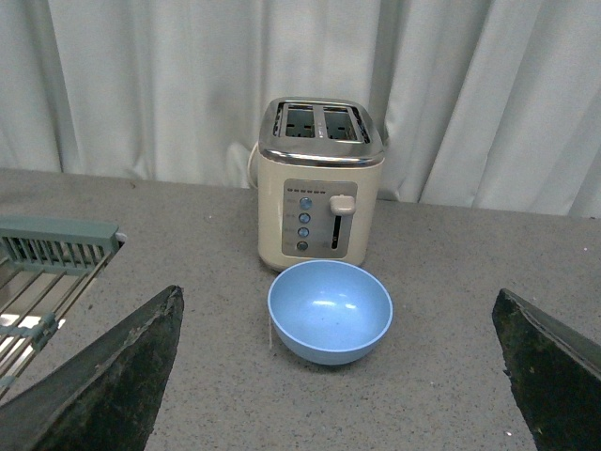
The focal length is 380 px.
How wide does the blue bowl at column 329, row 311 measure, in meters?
It measures about 0.131 meters.
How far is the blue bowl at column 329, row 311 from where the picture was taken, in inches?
Estimated at 18.1 inches.
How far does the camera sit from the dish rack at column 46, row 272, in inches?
Estimated at 23.5 inches.
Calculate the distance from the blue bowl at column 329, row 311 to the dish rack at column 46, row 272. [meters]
roughly 0.464 meters
